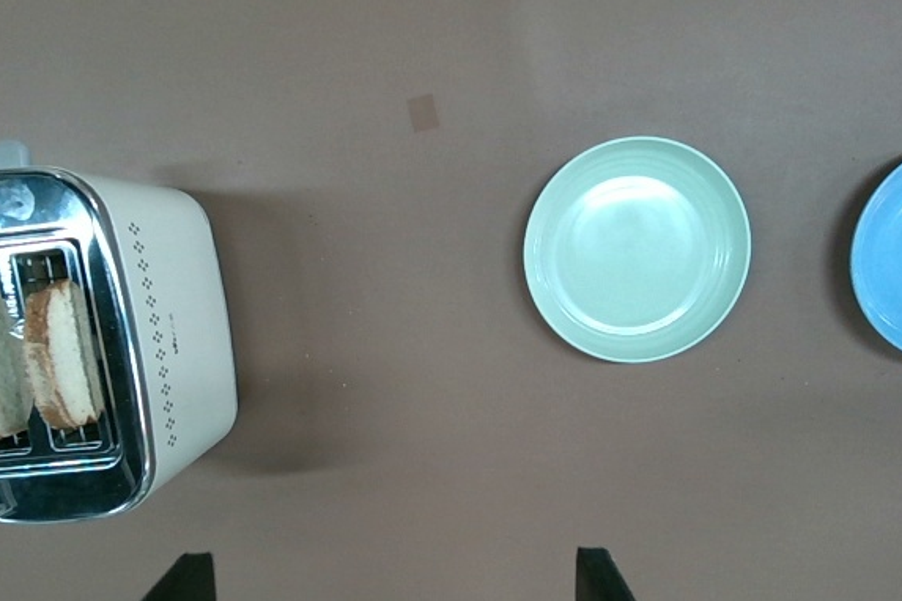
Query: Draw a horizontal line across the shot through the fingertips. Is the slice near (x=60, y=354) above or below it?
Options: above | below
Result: above
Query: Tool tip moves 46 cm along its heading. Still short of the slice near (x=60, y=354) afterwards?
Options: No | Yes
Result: No
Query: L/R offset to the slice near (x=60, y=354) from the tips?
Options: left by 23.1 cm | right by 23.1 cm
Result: left by 23.1 cm
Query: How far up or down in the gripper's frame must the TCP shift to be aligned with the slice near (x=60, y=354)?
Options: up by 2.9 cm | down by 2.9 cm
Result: up by 2.9 cm
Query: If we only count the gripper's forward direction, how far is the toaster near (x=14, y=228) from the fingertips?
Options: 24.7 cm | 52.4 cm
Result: 24.7 cm
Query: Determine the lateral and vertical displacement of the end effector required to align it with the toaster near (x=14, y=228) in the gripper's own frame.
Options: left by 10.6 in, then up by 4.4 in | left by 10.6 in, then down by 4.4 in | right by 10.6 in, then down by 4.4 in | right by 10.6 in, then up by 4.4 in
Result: left by 10.6 in, then up by 4.4 in
